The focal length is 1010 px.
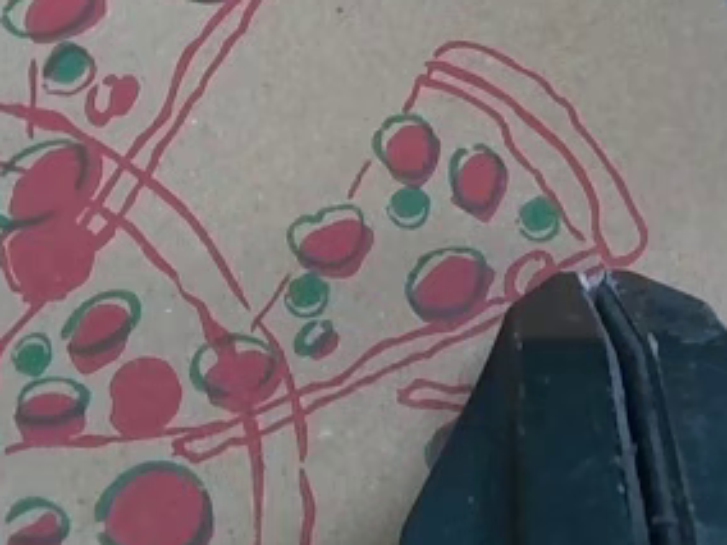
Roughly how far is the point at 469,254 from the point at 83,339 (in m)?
0.042

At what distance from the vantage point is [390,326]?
10.6 cm

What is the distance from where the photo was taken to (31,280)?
116 mm

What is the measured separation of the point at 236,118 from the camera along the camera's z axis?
0.118m

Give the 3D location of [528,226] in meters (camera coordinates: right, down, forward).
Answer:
(0.018, -0.005, 0.107)

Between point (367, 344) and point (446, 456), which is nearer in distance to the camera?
point (446, 456)

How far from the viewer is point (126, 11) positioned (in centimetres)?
12.6

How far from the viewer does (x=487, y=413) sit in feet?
0.251

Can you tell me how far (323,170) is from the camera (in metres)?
0.114

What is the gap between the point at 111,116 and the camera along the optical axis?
121 mm

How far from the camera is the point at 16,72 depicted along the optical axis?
12.6 cm

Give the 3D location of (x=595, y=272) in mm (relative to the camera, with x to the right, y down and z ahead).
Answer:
(24, 0, 104)

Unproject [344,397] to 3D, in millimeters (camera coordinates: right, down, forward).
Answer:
(-2, 13, 105)

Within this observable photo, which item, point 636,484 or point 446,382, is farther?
point 446,382

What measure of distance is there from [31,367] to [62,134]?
27mm

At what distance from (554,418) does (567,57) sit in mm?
55

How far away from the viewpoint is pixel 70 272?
0.378 feet

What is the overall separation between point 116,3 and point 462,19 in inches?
1.69

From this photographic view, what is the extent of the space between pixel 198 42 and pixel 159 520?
0.055 metres

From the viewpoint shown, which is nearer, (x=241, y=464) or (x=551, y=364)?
(x=551, y=364)
